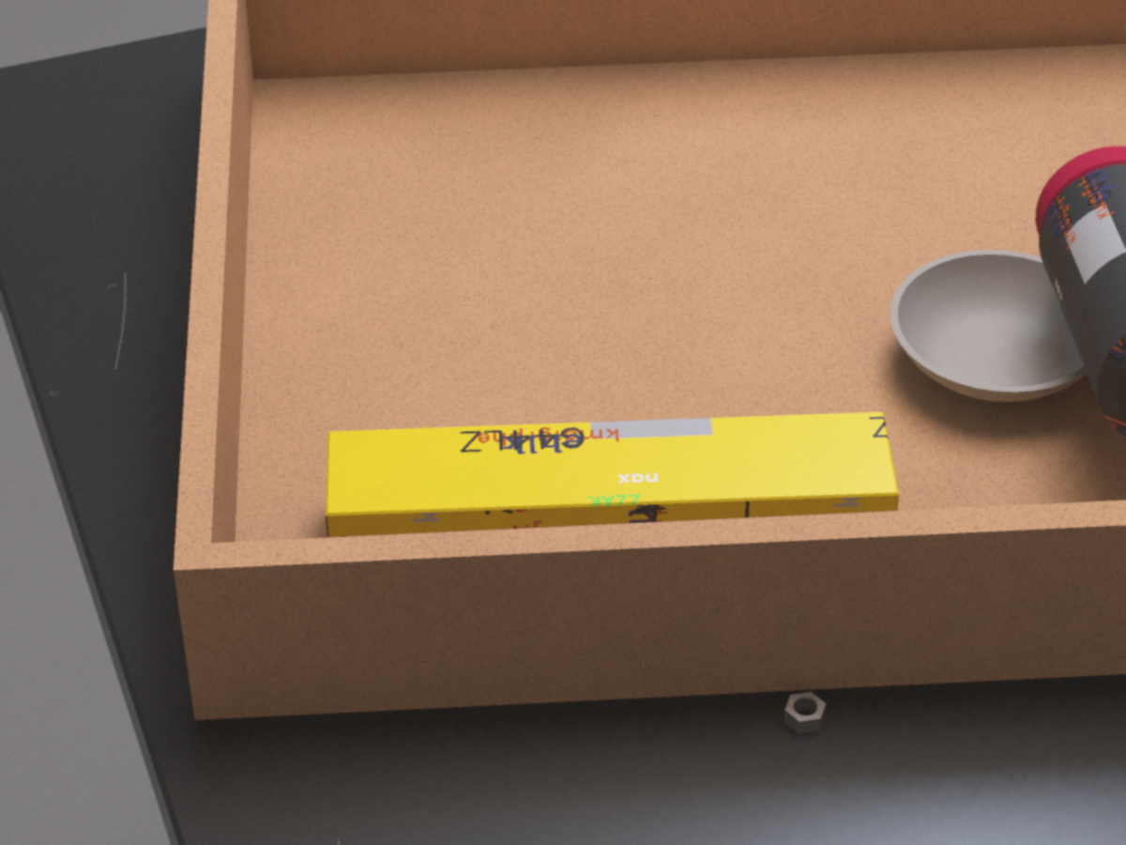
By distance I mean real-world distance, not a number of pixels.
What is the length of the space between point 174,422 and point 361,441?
0.346 feet

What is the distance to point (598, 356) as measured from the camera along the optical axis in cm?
114.5

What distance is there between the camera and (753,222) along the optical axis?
1.21 meters

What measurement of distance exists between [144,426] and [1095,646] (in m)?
0.38

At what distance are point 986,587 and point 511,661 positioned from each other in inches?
6.60

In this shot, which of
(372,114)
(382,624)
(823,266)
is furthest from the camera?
(372,114)

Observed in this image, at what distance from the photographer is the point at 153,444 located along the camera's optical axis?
1.11m

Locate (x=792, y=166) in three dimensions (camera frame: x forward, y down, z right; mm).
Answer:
(1239, -112, 100)

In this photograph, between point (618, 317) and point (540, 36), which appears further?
point (540, 36)

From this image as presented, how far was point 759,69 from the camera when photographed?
129.4 centimetres

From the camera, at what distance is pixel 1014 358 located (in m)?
1.14

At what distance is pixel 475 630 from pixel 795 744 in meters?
0.12

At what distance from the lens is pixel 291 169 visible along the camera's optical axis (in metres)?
1.24

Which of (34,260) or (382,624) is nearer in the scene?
(382,624)

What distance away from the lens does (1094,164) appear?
1.11 meters

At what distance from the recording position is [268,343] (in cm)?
115.3

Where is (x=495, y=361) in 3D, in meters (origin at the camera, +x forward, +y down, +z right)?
(1.143, -0.024, -0.027)
